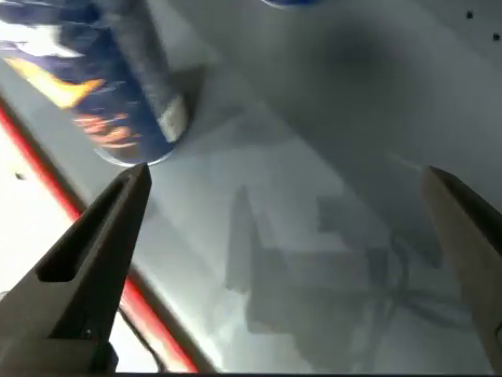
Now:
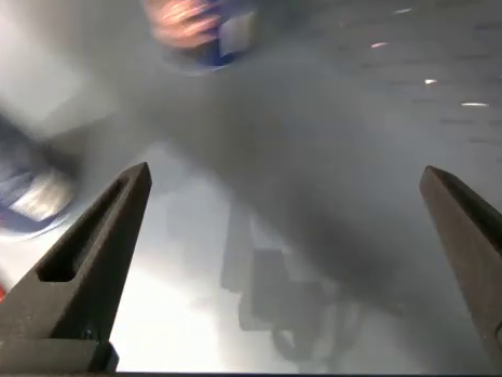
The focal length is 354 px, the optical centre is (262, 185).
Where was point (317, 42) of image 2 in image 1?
out of view
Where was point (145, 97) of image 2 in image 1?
[218, 23]
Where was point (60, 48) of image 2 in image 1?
out of view
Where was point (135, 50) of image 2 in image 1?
out of view
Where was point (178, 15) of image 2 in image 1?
out of view
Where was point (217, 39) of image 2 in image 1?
out of view
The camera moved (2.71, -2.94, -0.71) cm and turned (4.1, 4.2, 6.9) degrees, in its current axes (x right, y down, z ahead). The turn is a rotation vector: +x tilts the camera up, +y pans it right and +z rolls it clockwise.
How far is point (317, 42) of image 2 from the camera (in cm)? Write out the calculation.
Same point in image 1: out of view, so can't triangulate
Estimated depth: about 31.4 cm
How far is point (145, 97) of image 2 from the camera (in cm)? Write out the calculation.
Same point in image 1: (218, 23)
Lens distortion: small
Without the rotation = (218, 23) rotated by (-4.1, -4.2, -6.9) degrees = (176, 59)
Shift in y = 59 - 97 = -38 px
Pixels from centre = 59 - 185 = -126 px
Depth = (focal length * move down - pixels from centre * move ahead) / shift = (354 * (-2.94) - (-126) * (-0.71)) / (-38) = (-1040.76 - 89.46) / (-38) = -1130.22 / (-38) = 29.7 cm
